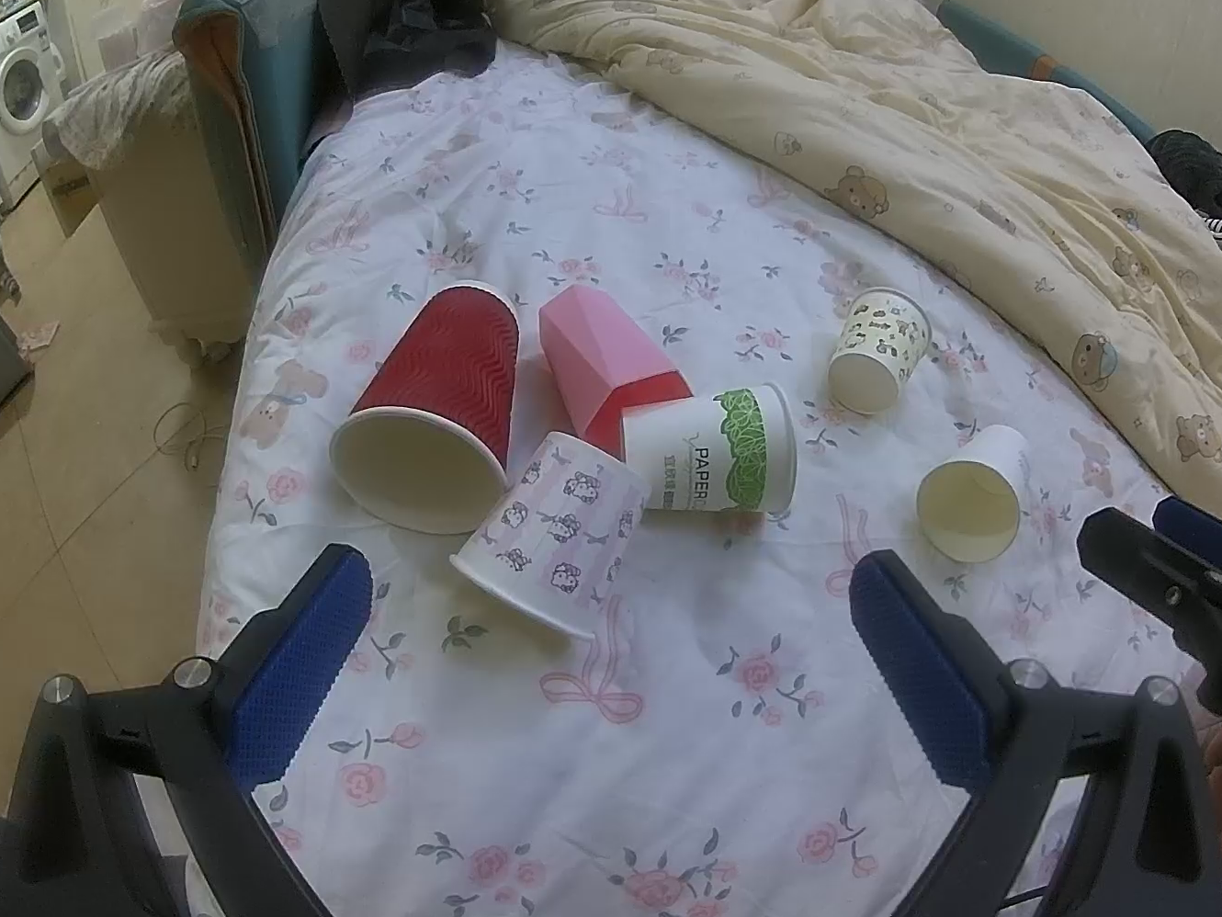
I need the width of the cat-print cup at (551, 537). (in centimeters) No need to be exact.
Somewhere near 6cm.
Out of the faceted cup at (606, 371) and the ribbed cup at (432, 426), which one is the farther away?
The more distant is the faceted cup.
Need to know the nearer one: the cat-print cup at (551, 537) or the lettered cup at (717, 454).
The cat-print cup, I think.
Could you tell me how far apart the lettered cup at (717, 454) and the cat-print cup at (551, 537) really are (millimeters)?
95mm or so.
